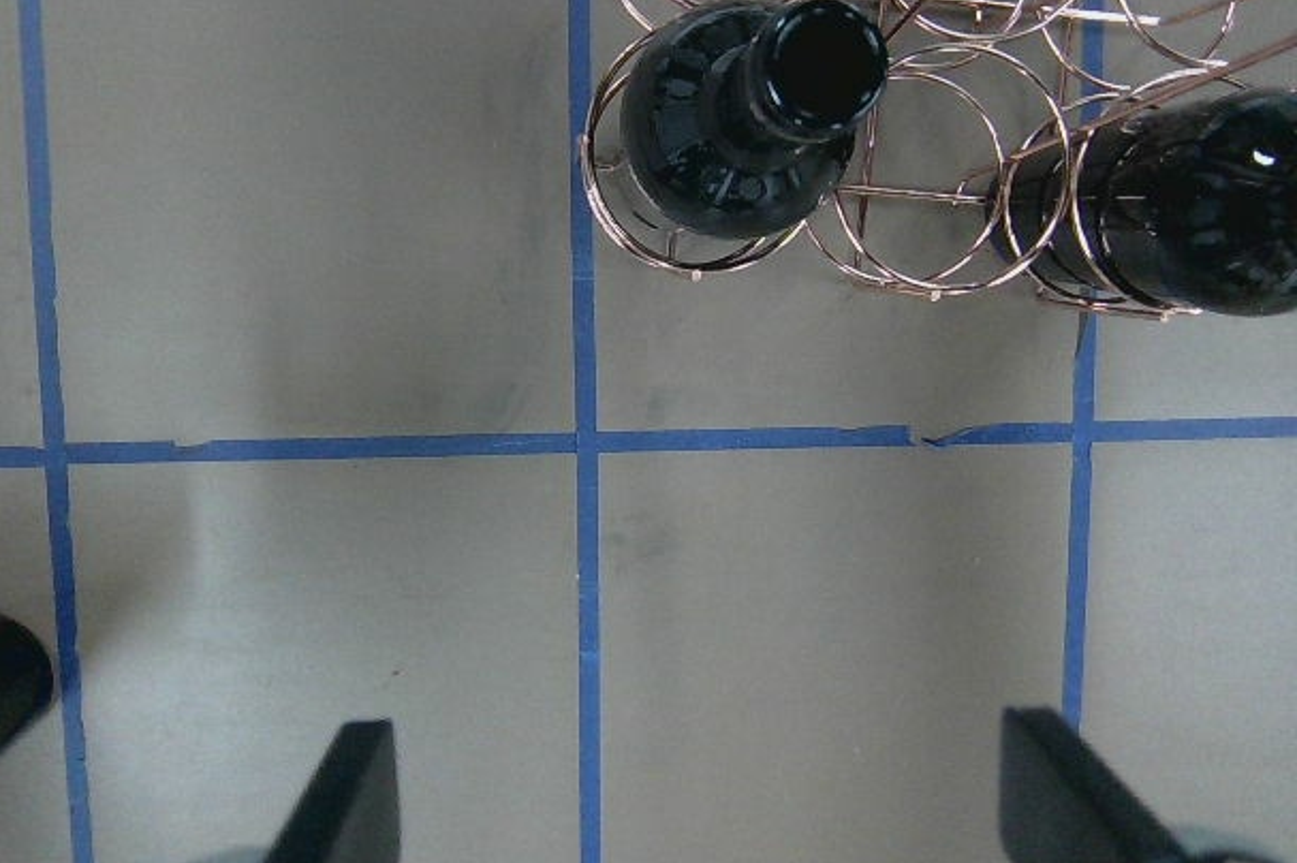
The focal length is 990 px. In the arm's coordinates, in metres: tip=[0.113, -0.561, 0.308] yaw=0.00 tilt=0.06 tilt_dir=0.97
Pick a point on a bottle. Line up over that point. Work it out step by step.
Bottle: pixel (748, 97)
Going straight down, the gripper lands at: (623, 465)
Gap right in the picture: about 0.020 m
Gap up in the picture: about 0.115 m
Picture right, in the arm's axes = (cos(yaw), sin(yaw)) = (cos(0.00), sin(0.00)) = (1.000, 0.000)
Picture up, in the arm's axes = (-sin(yaw), cos(yaw)) = (0.000, 1.000)
Move = gap right * picture right + gap up * picture up = 0.020 * (1.000, 0.000) + 0.115 * (0.000, 1.000) = (0.020, 0.115) m
Goal = tip + move = (0.113, -0.561) + (0.020, 0.115) = (0.133, -0.446) m
Distance to move = sqrt(0.020^2 + 0.115^2) = 0.117 m
Lined up already (within 0.02 m)? 0.117 >= 0.02, so no
